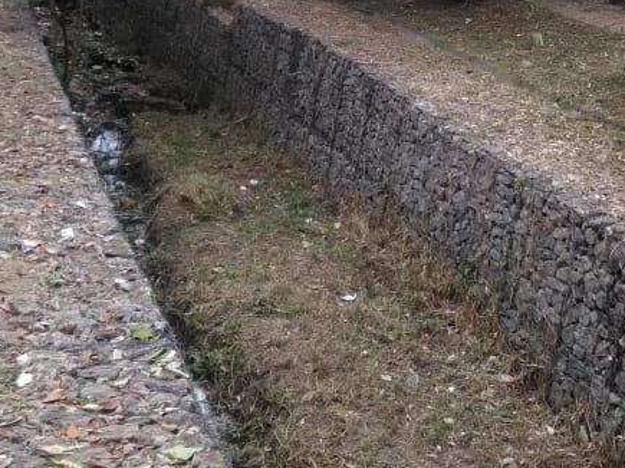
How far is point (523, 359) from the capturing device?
6.99m

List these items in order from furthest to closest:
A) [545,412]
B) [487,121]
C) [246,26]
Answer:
[246,26] > [487,121] > [545,412]

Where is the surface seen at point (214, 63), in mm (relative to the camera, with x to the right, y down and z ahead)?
(-1168, -2064, 13858)

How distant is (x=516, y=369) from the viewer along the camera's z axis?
7009 mm

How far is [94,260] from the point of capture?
5.58 meters

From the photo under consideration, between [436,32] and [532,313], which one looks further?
[436,32]

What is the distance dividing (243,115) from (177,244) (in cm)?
374

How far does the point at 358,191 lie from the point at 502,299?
8.91 feet

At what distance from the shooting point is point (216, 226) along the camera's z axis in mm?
9647

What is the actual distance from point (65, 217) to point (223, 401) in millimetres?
1664

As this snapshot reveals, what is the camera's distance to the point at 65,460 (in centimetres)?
406

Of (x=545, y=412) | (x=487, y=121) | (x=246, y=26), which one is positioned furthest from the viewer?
(x=246, y=26)

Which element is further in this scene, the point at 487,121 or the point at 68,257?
the point at 487,121

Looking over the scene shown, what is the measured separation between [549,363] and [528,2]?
349 inches

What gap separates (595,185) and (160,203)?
4.65 metres

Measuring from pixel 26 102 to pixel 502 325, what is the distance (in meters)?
3.78

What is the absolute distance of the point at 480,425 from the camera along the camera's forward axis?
21.3 ft

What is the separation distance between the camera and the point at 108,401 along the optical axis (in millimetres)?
4412

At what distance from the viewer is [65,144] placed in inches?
293

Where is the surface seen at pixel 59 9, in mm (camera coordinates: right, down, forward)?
(-3283, -2952, 15223)

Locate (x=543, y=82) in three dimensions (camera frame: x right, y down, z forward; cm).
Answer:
(221, -145, 1061)

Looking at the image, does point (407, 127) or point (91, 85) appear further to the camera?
point (91, 85)

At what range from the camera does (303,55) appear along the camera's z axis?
1130 cm
